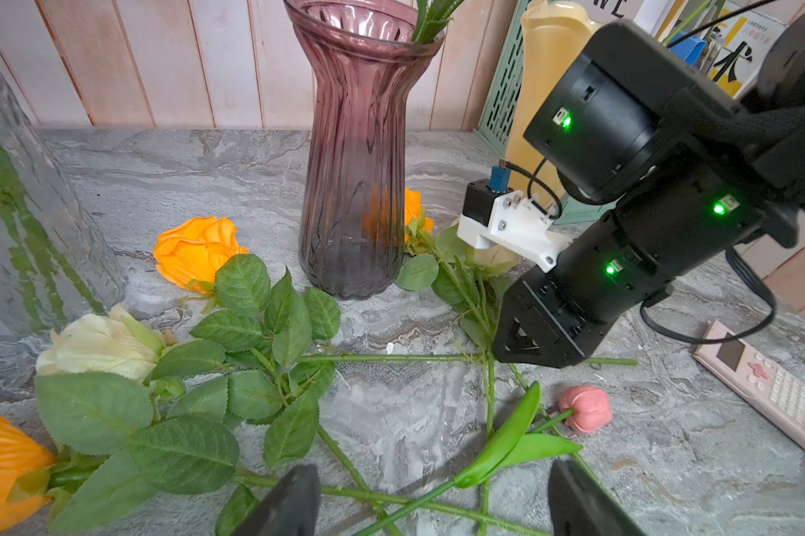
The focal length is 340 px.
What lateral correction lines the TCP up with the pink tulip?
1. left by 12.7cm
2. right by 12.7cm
2.
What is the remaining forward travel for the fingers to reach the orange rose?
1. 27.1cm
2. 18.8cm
2.
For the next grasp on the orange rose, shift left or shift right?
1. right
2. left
2.
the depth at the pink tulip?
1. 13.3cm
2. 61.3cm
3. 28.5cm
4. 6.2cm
3.
